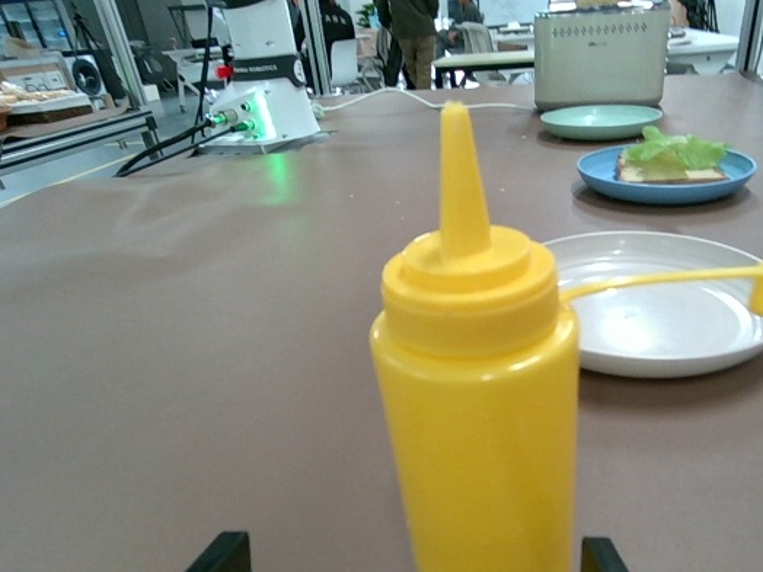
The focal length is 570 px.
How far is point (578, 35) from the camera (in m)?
1.050
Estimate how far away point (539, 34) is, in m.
1.066
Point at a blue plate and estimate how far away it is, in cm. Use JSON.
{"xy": [737, 166], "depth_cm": 63.3}
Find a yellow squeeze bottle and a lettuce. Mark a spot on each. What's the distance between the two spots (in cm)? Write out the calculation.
Yellow squeeze bottle: pixel (475, 332), depth: about 10.4 cm
Lettuce: pixel (666, 157), depth: about 61.8 cm
Gap across the image: about 30.3 cm
Depth gap = 61.8 - 10.4 = 51.4 cm
Distance = sqrt(gap across the image^2 + depth gap^2) = sqrt(30.3^2 + 51.4^2) = 59.7 cm
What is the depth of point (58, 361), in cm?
40.0
